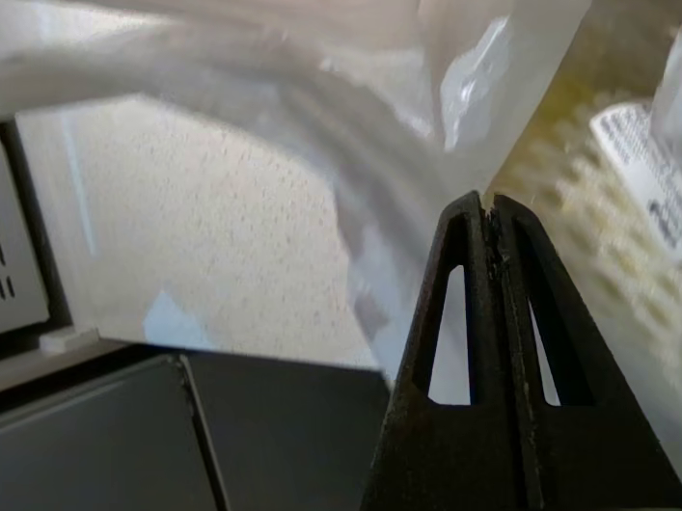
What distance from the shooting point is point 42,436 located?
71.9cm

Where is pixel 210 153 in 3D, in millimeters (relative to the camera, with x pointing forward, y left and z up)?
(496, 96, 77)

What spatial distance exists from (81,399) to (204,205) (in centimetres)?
34.8

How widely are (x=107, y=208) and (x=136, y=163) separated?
102 millimetres

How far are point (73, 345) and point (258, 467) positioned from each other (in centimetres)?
27.6

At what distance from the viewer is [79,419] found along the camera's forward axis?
2.443ft

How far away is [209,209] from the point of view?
0.518 meters

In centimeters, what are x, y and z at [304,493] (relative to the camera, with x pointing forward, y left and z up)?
(90.1, 4.7, -32.9)

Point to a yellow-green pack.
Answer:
(626,263)

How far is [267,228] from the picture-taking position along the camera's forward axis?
45.9 cm

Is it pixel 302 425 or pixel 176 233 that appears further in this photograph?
pixel 302 425

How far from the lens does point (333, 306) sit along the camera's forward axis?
41.7cm

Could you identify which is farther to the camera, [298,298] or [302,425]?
[302,425]

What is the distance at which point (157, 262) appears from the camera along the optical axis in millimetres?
616

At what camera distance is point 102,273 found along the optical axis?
2.433ft

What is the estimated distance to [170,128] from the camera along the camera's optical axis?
539 millimetres

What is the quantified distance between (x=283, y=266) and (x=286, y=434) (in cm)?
50.1
